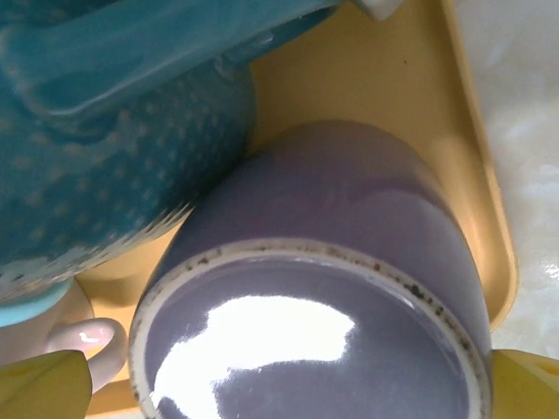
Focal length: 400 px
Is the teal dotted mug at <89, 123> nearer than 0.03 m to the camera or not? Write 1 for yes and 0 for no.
0

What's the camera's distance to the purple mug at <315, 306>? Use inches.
3 in

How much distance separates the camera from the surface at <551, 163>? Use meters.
0.14 m

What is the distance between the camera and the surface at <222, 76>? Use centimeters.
11 cm

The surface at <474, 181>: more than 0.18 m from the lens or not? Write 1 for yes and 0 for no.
0

